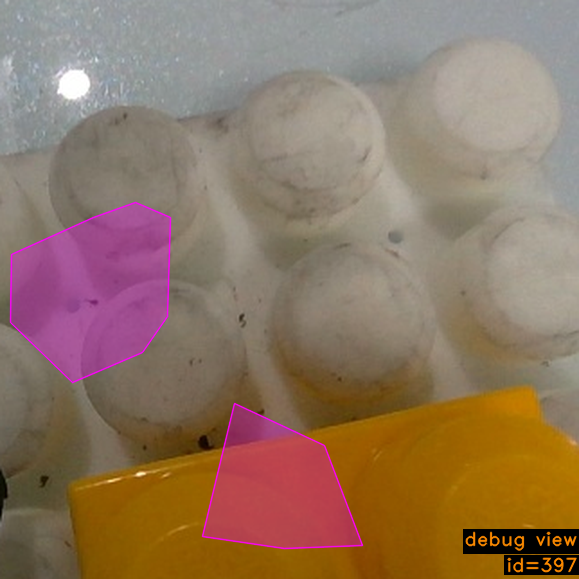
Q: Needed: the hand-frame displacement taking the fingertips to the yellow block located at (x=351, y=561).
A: The yellow block located at (x=351, y=561) is 0.9 centimeters to the right, 0.2 centimeters down and 1.9 centimeters back.
